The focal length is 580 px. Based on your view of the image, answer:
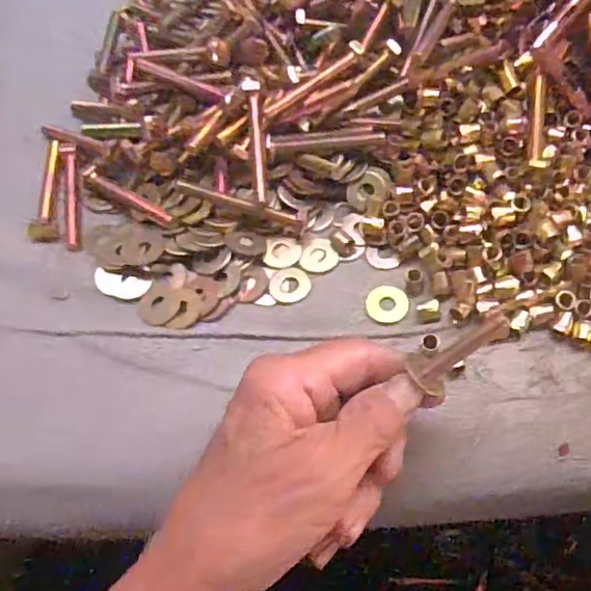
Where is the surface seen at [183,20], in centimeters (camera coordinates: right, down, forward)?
(-6.3, -16.2, 37.8)

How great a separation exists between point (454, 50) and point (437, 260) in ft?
0.390

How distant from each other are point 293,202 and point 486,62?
0.415ft

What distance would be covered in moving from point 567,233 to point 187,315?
0.193m

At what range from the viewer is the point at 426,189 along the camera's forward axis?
0.307 m

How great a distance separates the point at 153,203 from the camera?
0.329 m

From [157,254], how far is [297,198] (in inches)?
3.05

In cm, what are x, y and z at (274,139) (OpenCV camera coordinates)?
(-0.8, -8.1, 32.2)

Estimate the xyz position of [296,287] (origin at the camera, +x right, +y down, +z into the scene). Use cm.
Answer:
(0.2, -0.4, 30.5)

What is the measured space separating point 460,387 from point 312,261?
4.10 inches

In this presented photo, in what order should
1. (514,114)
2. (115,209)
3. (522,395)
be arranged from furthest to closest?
1. (115,209)
2. (514,114)
3. (522,395)

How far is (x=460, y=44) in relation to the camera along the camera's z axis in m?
0.315

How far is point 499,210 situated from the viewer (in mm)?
281

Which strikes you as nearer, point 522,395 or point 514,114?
point 522,395

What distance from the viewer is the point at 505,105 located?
29.8 cm

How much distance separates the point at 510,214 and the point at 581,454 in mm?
120

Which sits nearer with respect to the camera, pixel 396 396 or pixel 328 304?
pixel 396 396

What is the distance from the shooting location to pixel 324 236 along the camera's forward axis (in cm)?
31.9

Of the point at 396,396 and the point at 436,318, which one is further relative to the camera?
the point at 436,318

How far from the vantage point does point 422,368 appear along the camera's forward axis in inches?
8.93

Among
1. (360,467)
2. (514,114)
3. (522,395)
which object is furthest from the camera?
(514,114)

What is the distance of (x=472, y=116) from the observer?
306 millimetres

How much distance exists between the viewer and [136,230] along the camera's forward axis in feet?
1.065
